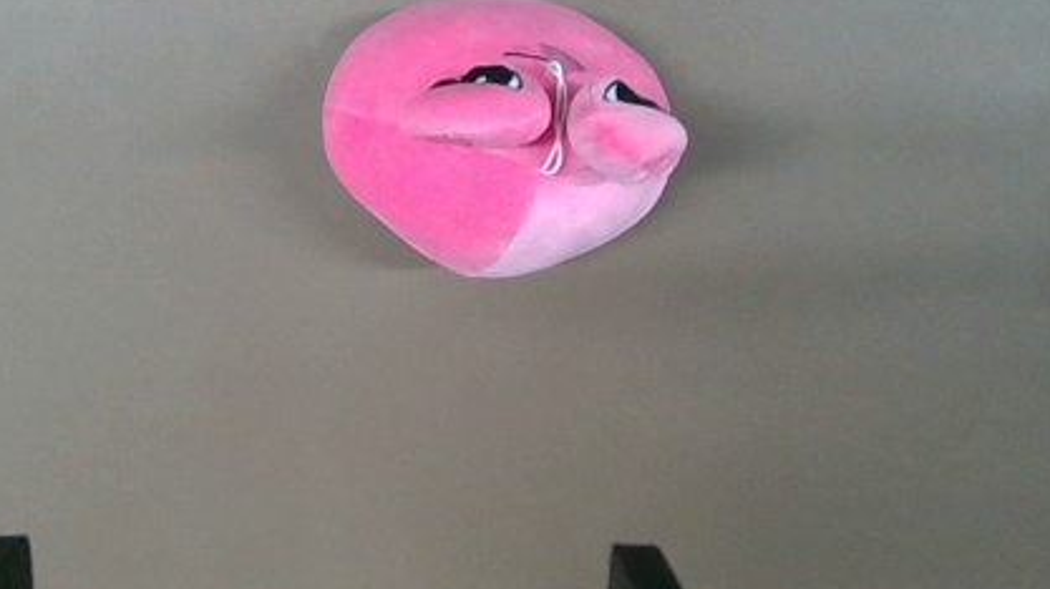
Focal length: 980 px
Estimate the pink toy's real width, not how big it looks in the image. Measure in meters.

0.168 meters.

how far away is the pink toy from the camera in this shot
Measure in meters.

0.406 meters.

